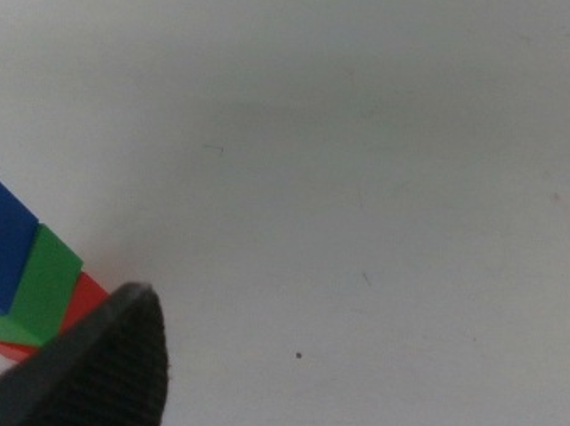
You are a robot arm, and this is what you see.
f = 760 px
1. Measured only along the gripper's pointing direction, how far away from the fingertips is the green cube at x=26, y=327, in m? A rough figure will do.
0.22
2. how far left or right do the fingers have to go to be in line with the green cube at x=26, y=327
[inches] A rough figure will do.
left: 7
